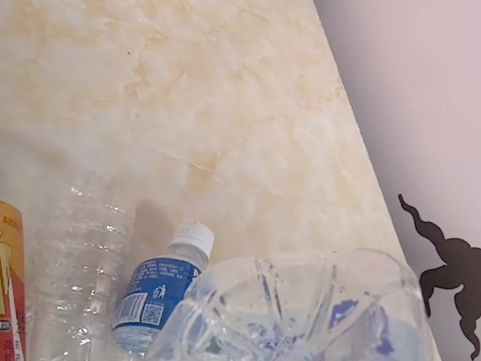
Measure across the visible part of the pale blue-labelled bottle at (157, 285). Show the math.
Physical size: about 9.9 cm
Edge pixels: (117, 343), (201, 223)
Size in pixels = sqrt((201 - 117)^2 + (343 - 223)^2) = 146 px
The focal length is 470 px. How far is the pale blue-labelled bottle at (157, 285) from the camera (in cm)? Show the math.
Depth = focal length * physical size / size in pixels = 470 * 9.9 / 146 = 31.9 cm
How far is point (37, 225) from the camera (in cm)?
31.5
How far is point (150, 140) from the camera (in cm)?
40.7
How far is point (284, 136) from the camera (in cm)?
55.4
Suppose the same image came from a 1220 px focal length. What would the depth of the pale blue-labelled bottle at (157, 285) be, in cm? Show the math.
Depth = focal length * physical size / size in pixels = 1220 * 9.9 / 146 = 82.7 cm
